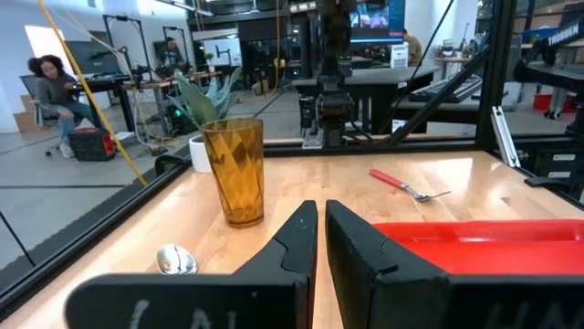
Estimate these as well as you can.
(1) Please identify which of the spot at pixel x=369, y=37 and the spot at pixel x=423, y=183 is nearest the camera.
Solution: spot at pixel x=423, y=183
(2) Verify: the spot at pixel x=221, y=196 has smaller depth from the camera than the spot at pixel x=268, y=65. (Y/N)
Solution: Y.
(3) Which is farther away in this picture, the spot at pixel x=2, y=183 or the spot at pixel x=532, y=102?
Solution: spot at pixel x=532, y=102
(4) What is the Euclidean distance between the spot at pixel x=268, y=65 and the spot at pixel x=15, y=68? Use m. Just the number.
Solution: 3.82
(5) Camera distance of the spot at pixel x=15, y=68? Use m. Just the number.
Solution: 4.37
